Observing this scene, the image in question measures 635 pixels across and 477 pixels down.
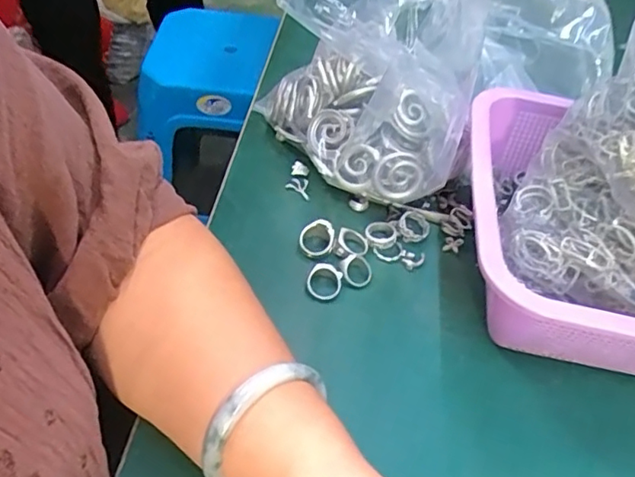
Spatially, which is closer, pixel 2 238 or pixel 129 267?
pixel 2 238

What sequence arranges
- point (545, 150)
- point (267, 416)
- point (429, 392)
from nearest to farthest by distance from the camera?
point (267, 416) < point (429, 392) < point (545, 150)

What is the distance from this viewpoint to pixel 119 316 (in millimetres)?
285

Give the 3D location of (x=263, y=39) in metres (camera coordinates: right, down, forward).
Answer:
(-0.094, -0.347, 0.999)

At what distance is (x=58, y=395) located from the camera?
232mm

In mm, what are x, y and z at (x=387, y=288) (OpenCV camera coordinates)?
(49, 35, 400)

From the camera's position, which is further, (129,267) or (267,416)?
(129,267)

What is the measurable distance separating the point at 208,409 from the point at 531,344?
0.668 feet

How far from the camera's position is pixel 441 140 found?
0.420m

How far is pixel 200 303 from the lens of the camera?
0.924 feet

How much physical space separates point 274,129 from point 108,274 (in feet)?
0.824

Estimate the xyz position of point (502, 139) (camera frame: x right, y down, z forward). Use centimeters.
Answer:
(15.1, -8.1, 46.8)

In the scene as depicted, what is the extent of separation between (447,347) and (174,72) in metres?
0.821

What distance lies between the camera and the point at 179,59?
1.041 metres

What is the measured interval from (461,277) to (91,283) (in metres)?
0.254

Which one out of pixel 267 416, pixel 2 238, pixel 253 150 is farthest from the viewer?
pixel 253 150

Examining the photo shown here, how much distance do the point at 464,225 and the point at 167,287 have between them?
0.252 metres

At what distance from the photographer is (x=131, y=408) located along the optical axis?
29.2cm

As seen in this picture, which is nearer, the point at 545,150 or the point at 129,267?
the point at 129,267

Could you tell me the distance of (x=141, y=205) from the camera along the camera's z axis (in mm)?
289

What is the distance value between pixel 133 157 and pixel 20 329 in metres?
0.099

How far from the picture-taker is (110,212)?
26.8cm

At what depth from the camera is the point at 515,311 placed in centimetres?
31.0
